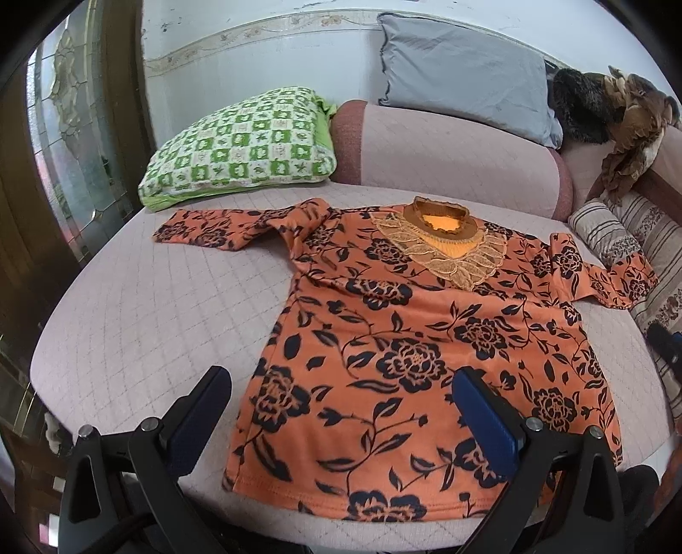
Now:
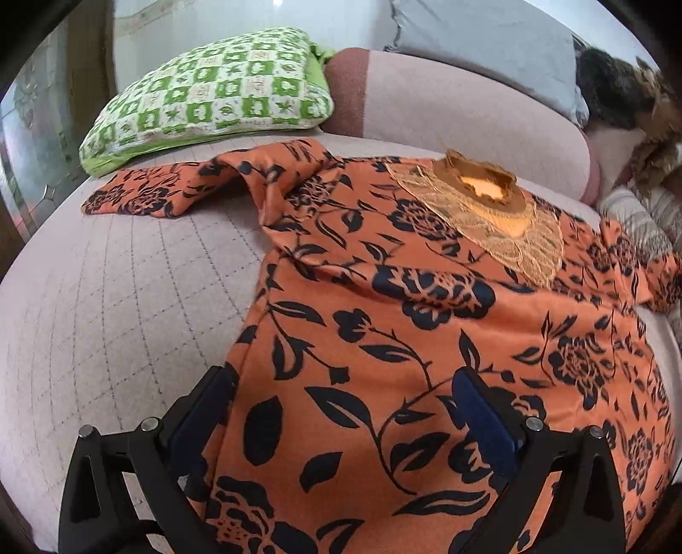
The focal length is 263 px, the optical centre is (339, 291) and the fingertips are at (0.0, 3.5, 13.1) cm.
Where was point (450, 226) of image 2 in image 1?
[404, 254]
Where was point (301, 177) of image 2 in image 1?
[313, 229]
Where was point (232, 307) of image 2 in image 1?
[276, 301]
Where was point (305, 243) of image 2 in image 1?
[314, 268]
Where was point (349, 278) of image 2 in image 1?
[334, 285]
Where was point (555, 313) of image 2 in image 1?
[460, 302]
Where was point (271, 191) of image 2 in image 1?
[296, 241]
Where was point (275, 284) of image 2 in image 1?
[299, 288]
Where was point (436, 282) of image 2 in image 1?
[377, 285]
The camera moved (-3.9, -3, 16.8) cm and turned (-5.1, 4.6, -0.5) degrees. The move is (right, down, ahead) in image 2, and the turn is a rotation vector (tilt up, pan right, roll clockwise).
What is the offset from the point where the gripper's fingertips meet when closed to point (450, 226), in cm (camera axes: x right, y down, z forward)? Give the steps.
Same point in image 1: (404, 254)
Lens distortion: too large to triangulate
Depth ≈ 24.2 cm
Right of the camera ≈ 11.1 cm
Down from the camera ≈ -6.6 cm
From the fingertips = (right, down, depth) - fingertips = (11.1, -6.6, 24.2) - (0.0, 3.5, 13.1) = (11.1, -10.1, 11.1) cm
Between the fingers? no
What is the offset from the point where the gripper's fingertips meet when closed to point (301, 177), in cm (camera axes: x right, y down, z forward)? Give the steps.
Same point in image 1: (313, 229)
Lens distortion: too large to triangulate
Depth ≈ 22.7 cm
Right of the camera ≈ -3.6 cm
Down from the camera ≈ -10.6 cm
From the fingertips = (right, down, depth) - fingertips = (-3.6, -10.6, 22.7) - (0.0, 3.5, 13.1) = (-3.6, -14.1, 9.6) cm
Between the fingers? no
